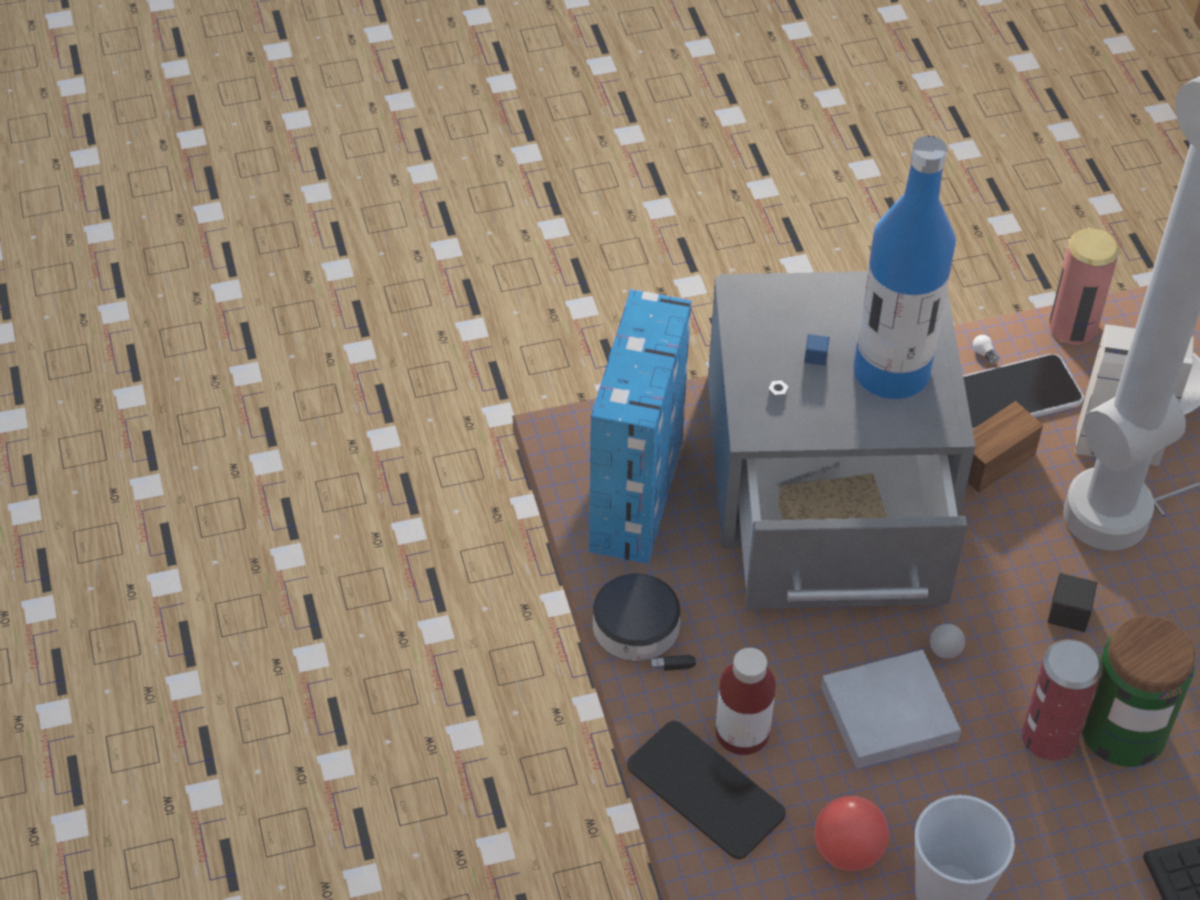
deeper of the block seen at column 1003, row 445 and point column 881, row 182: point column 881, row 182
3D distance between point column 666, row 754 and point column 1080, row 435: 0.57 metres
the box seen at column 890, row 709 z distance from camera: 2.13 metres
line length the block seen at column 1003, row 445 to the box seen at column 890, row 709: 0.33 metres
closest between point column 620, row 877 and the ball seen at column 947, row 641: the ball seen at column 947, row 641
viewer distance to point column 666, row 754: 2.11 metres
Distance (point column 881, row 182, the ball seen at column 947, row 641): 1.46 metres
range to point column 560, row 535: 2.28 metres
